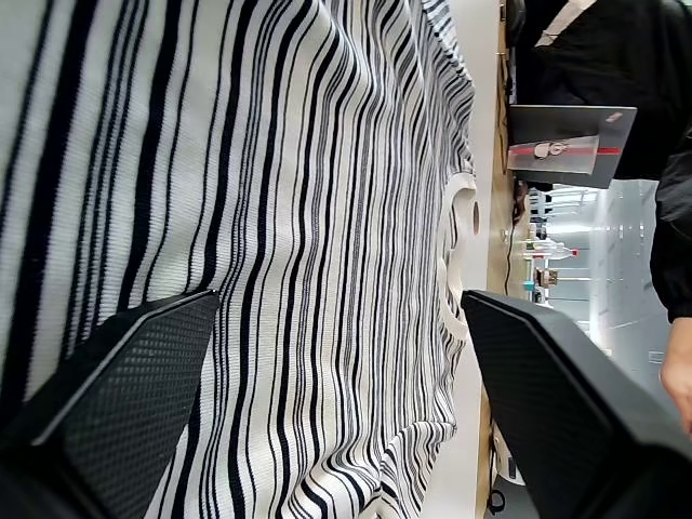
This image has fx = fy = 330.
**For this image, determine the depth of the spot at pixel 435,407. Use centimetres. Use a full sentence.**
As far as I can tell, the spot at pixel 435,407 is 29.2cm from the camera.

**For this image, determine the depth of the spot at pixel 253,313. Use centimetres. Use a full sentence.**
As far as I can tell, the spot at pixel 253,313 is 11.9cm from the camera.

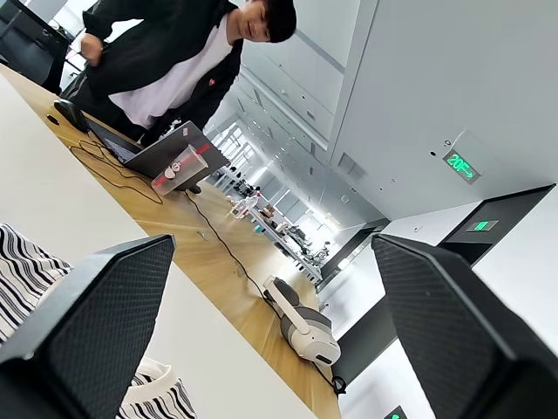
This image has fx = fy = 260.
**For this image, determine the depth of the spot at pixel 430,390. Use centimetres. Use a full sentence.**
As far as I can tell, the spot at pixel 430,390 is 6.8cm from the camera.

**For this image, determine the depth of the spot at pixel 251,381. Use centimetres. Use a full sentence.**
As far as I can tell, the spot at pixel 251,381 is 42.3cm from the camera.

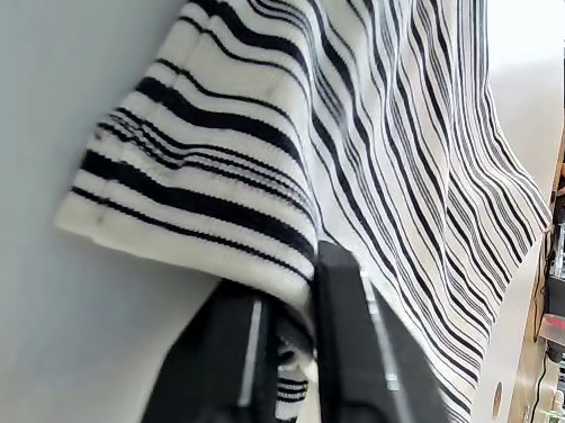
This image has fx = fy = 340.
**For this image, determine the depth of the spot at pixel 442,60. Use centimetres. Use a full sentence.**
As far as I can tell, the spot at pixel 442,60 is 17.7cm from the camera.

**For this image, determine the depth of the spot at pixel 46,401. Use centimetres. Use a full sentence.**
As far as I can tell, the spot at pixel 46,401 is 7.7cm from the camera.

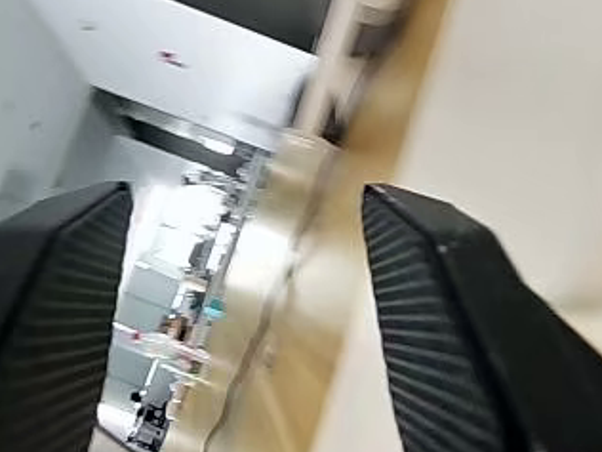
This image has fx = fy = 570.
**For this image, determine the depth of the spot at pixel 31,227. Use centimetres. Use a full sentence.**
As far as I can tell, the spot at pixel 31,227 is 7.3cm from the camera.

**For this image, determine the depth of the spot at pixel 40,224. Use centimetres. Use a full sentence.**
As far as I can tell, the spot at pixel 40,224 is 7.4cm from the camera.

